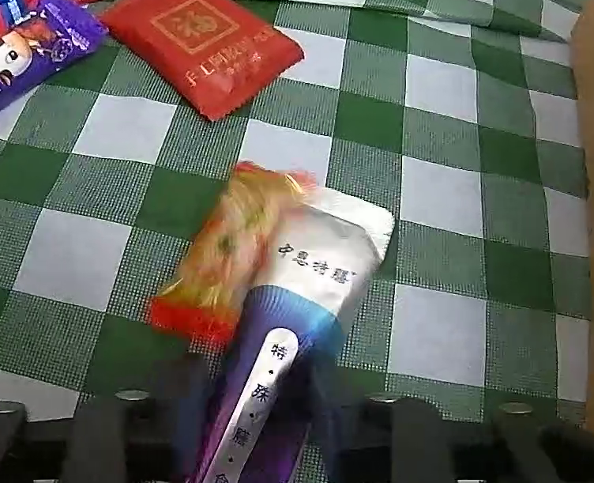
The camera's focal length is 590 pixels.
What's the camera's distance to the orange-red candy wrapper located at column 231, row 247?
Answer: 15.4cm.
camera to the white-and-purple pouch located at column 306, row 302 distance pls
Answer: 14.6cm.
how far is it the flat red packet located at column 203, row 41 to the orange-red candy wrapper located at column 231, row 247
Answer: 11.3cm.
